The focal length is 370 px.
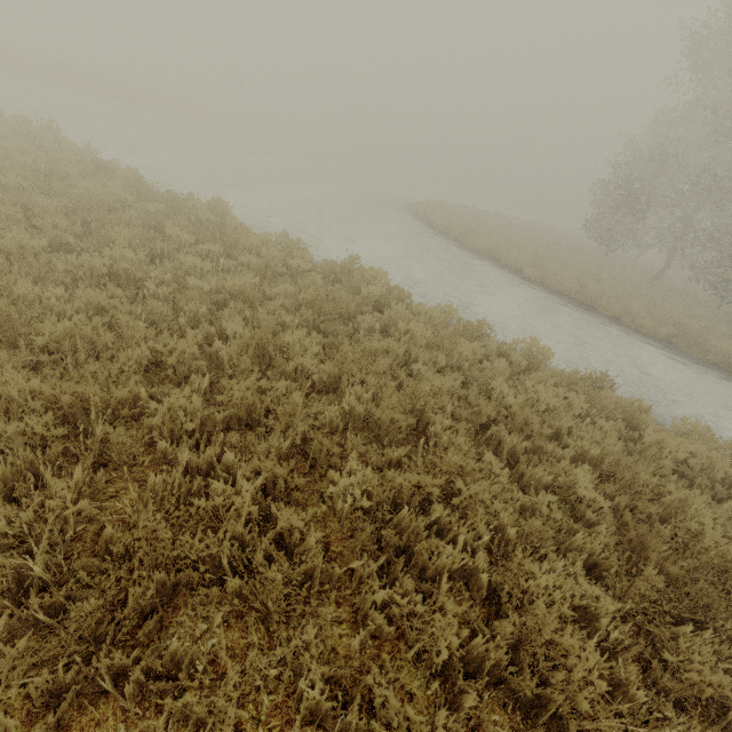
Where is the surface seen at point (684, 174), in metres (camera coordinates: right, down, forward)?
(18.33, -11.02, 21.06)

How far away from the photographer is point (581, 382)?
22.7 ft

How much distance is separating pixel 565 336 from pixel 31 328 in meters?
11.8

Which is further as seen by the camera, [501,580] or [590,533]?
[590,533]

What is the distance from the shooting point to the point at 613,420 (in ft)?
19.8

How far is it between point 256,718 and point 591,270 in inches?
865

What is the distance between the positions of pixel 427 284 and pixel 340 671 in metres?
10.4

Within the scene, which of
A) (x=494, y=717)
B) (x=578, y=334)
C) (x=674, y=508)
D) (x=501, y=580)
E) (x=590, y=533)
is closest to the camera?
(x=494, y=717)

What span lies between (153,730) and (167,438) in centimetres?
219

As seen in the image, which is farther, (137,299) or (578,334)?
(578,334)

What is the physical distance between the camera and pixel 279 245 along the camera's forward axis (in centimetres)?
887

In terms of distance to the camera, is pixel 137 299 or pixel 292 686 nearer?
pixel 292 686

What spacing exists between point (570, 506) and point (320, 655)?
140 inches

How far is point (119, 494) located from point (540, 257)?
1977 centimetres

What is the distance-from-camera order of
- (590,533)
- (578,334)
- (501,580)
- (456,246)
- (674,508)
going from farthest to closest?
(456,246)
(578,334)
(674,508)
(590,533)
(501,580)

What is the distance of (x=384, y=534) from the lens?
3271 mm

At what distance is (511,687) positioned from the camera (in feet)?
8.51

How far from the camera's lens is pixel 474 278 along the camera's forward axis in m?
13.6

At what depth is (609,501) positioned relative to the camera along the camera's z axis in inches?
187

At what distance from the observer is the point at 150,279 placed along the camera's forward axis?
6.01 meters

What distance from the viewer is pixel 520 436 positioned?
16.7 feet

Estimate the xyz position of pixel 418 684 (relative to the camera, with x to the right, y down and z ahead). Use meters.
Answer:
(0.38, 2.31, 2.65)

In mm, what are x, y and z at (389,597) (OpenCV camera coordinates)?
(190, 1877, 2967)
